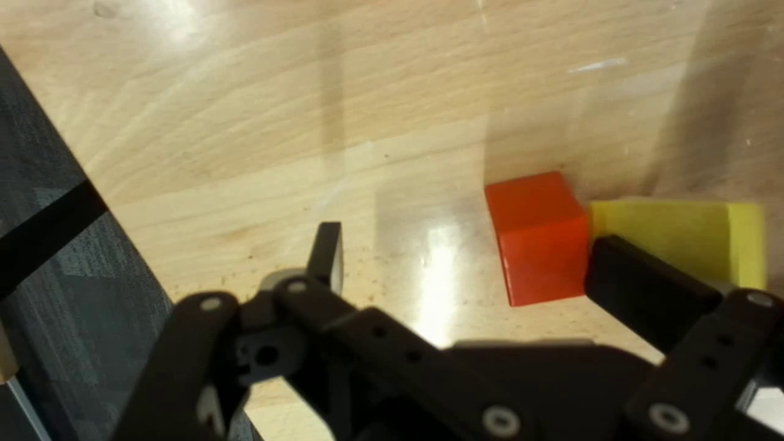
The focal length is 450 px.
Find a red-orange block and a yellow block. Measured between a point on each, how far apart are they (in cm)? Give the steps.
Red-orange block: at (537, 213), depth ≈ 14.7 cm
Yellow block: at (703, 236), depth ≈ 13.6 cm
Offset across the image ≈ 4.7 cm
Depth offset = 14.7 - 13.6 = 1.1 cm
Total distance = √(offset across the image² + depth offset²) = √(4.7² + 1.1²) = 4.8 cm
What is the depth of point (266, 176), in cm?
17.1
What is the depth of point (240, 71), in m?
0.152
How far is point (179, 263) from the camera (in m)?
0.195
